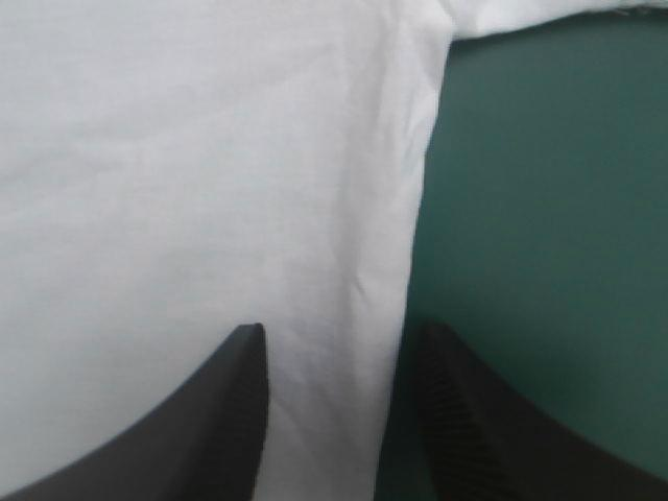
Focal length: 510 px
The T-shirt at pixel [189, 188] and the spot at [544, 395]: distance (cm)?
about 10.0 cm
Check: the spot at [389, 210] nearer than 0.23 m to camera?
yes
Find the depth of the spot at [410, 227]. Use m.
about 0.126 m
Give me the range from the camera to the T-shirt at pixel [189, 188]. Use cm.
about 13.0 cm
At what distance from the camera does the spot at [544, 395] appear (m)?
about 0.124 m
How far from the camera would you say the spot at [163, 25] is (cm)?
about 13.0 cm
